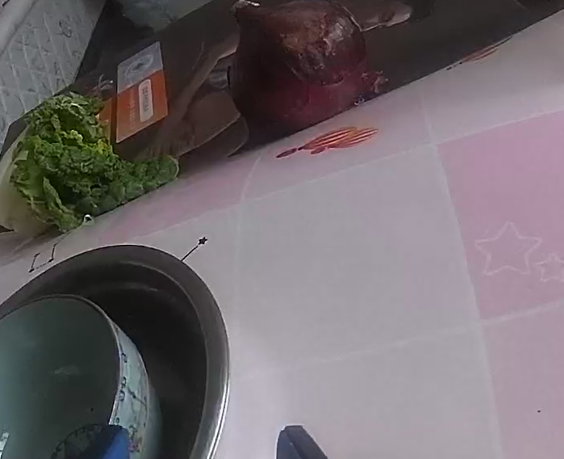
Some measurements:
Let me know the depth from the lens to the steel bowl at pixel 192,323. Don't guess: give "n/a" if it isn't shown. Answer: Around 21.3 centimeters.
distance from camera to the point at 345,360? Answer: Around 23.2 centimeters.
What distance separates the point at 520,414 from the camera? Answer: Around 18.7 centimeters.
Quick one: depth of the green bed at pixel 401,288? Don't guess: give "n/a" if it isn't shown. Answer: n/a
